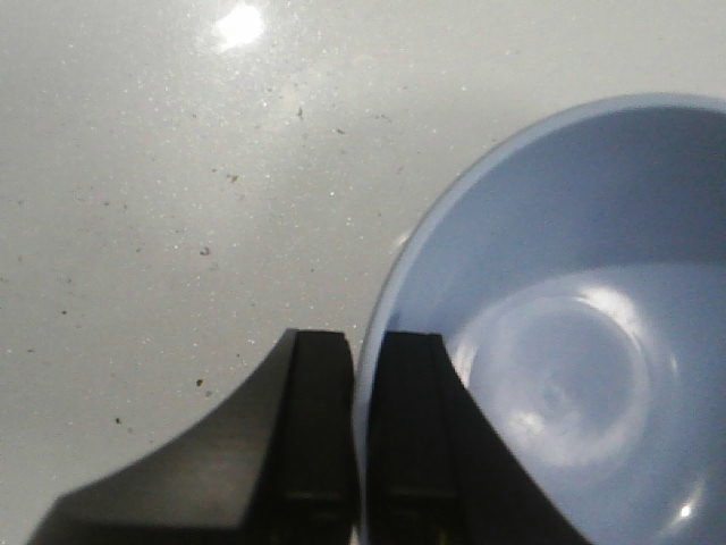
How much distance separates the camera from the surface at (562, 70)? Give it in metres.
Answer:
About 0.174 metres.
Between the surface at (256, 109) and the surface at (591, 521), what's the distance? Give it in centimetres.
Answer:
Around 15.1 centimetres, point to point.
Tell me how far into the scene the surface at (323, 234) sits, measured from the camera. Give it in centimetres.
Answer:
16.3 centimetres, roughly.
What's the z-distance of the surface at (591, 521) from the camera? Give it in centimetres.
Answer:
15.5 centimetres from the camera.
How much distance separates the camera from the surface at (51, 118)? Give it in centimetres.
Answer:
That's 16.1 centimetres.
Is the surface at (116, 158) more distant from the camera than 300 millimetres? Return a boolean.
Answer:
false
